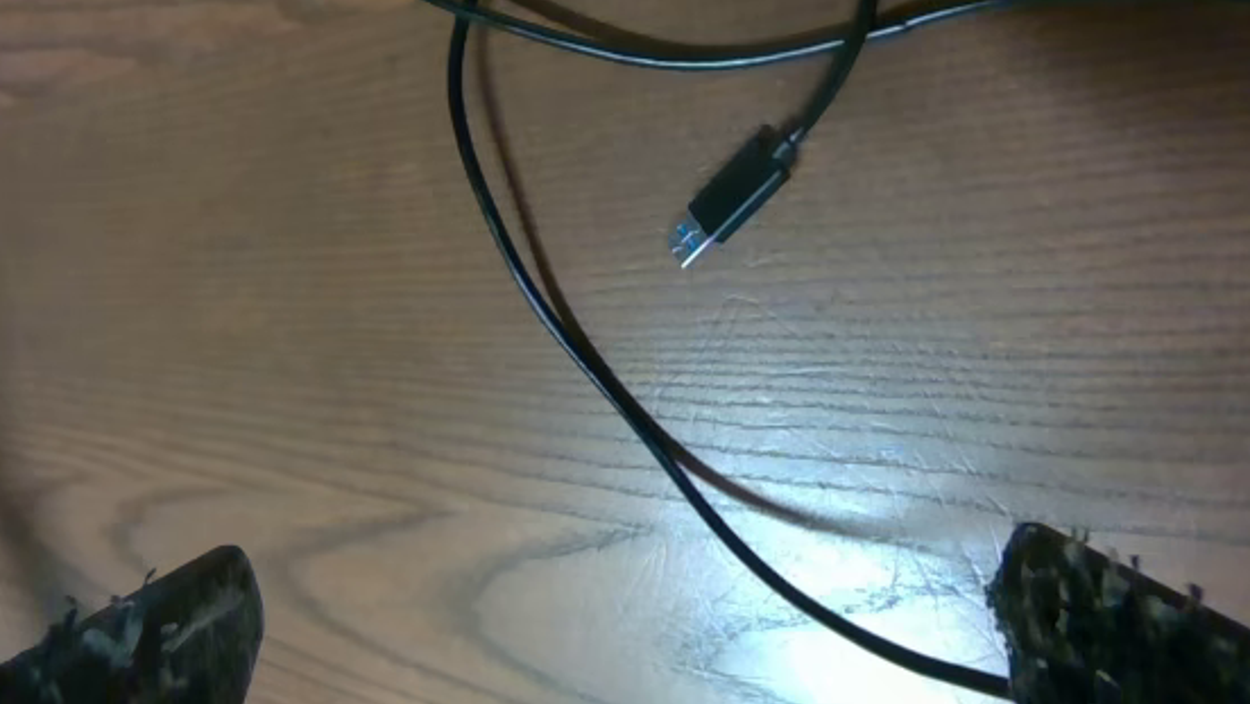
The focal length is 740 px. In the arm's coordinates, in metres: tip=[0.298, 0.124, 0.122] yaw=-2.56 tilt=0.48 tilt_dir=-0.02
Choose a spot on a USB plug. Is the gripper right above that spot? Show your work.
USB plug: at (752, 177)
Where the gripper would land: (788, 399)
Gap right in the image ≈ -0.011 m
Gap up in the image ≈ 0.063 m
Image right, in the arm's axes = (cos(yaw), sin(yaw)) = (cos(-2.56), sin(-2.56)) = (-0.836, -0.549)
Image up, in the arm's axes = (-sin(yaw), cos(yaw)) = (0.549, -0.836)
Move = gap right × image right + gap up × image up = -0.011 × (-0.836, -0.549) + 0.063 × (0.549, -0.836) = (0.044, -0.047) m
New position = tip + move = (0.298, 0.124) + (0.044, -0.047) = (0.342, 0.077) m
Length of the move = √(0.044² + (-0.047)²) = 0.064 m
Lined up (within 0.02 m)? 0.064 ≥ 0.02, so no
